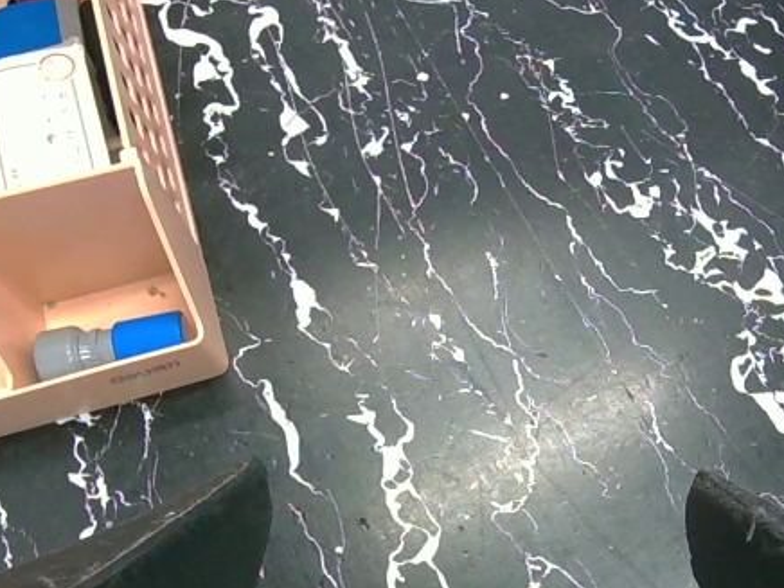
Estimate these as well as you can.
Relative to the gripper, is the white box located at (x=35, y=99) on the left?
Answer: Yes
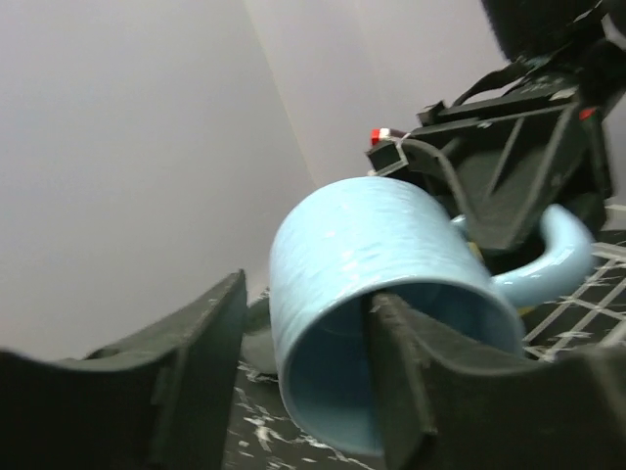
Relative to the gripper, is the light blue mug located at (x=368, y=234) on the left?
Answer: No
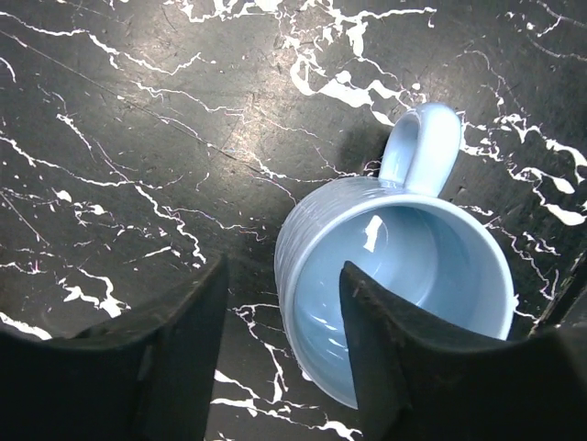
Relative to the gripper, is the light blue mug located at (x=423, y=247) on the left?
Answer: No
